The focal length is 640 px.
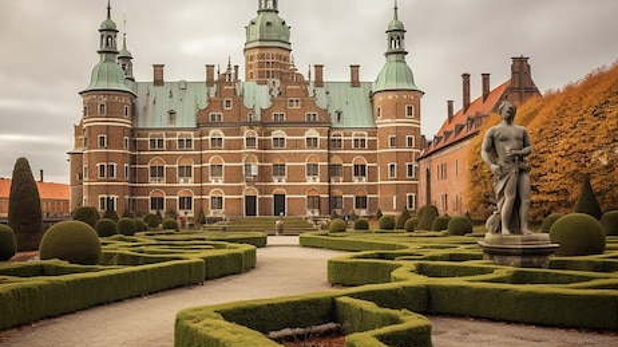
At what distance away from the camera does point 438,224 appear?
1327 inches

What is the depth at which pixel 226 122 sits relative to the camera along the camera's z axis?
6323cm

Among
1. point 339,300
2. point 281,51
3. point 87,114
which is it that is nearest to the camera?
point 339,300

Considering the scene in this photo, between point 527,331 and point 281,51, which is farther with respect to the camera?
point 281,51

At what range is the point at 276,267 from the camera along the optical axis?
21.5 m

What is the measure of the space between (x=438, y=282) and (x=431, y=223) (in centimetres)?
2311

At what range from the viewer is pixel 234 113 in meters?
63.6

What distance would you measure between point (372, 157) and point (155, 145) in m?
22.2

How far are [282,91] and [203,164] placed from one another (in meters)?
10.8

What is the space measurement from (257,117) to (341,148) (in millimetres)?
9174

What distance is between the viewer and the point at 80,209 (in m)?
31.7

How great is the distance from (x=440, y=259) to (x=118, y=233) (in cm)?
1983

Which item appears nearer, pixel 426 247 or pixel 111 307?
pixel 111 307

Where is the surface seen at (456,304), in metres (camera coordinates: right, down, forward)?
(2.72, 2.42, 11.95)

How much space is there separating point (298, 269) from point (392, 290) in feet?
30.1

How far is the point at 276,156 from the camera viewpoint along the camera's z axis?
63.9 metres

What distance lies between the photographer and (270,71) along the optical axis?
236 feet

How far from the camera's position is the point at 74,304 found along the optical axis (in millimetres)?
12402

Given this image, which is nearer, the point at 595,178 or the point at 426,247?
the point at 426,247

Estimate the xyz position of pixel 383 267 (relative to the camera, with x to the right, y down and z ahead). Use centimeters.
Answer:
(182, 230, 1580)

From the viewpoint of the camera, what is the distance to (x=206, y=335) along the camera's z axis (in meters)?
7.30

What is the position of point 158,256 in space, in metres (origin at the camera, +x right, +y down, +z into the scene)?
(-4.33, 2.39, 18.06)

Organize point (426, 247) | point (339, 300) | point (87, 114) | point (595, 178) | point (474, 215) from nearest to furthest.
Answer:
point (339, 300), point (426, 247), point (595, 178), point (474, 215), point (87, 114)
